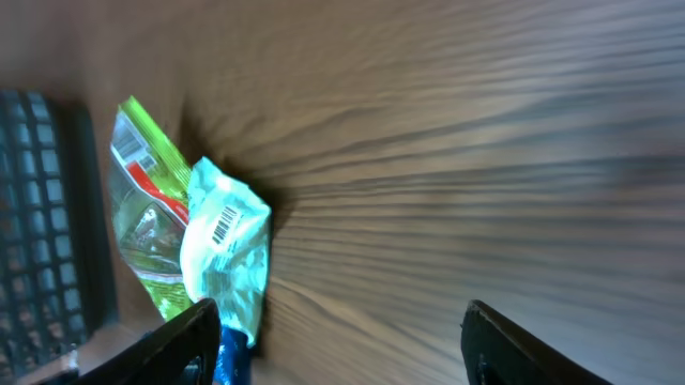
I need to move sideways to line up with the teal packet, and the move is 3 inches left.
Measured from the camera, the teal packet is 9 inches away.
